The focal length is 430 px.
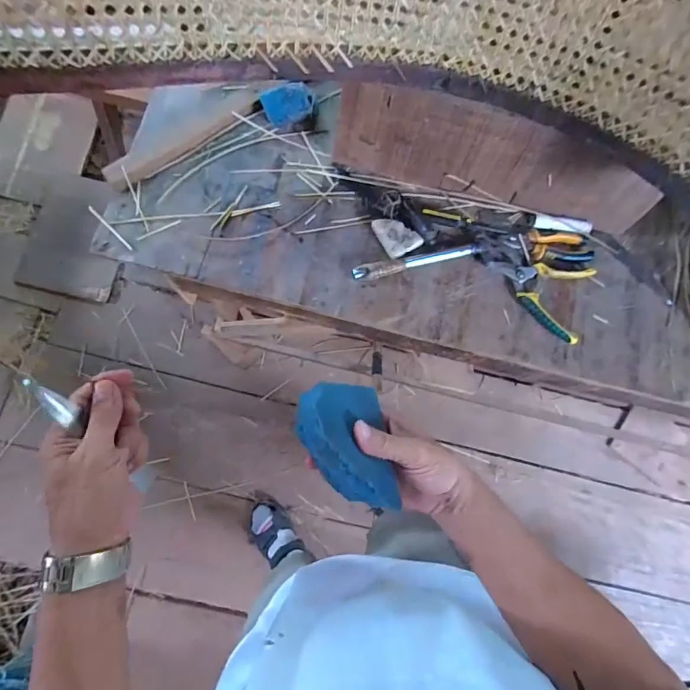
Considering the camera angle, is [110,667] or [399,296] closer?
[110,667]

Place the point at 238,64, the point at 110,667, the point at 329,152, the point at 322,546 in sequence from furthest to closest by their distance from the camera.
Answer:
the point at 322,546 > the point at 329,152 > the point at 238,64 > the point at 110,667

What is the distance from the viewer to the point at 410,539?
2.288 ft

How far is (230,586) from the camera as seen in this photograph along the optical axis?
3.984 feet

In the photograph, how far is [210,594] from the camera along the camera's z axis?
1206 mm

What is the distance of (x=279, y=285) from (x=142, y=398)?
76.0 centimetres

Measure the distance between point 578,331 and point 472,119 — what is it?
374mm

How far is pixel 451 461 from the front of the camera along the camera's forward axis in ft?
1.272

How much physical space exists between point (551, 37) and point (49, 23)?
0.550 m

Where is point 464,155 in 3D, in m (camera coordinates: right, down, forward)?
(0.186, -0.294, 0.662)

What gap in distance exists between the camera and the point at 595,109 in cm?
55.3

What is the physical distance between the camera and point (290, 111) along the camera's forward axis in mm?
693

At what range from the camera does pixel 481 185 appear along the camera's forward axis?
2.294 ft

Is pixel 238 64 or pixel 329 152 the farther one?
pixel 329 152

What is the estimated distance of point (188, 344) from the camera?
4.327 ft

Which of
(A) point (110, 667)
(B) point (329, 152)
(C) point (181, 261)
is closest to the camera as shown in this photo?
(A) point (110, 667)

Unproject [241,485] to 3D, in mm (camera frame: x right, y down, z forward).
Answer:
(-306, 416, 1262)

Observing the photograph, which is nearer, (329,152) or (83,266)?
(329,152)

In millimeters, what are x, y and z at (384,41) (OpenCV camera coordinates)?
(50, -384, 539)

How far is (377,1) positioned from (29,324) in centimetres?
129.9

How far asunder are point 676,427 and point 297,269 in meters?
1.368

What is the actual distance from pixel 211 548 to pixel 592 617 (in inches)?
44.07

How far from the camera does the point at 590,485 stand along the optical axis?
131.6 centimetres
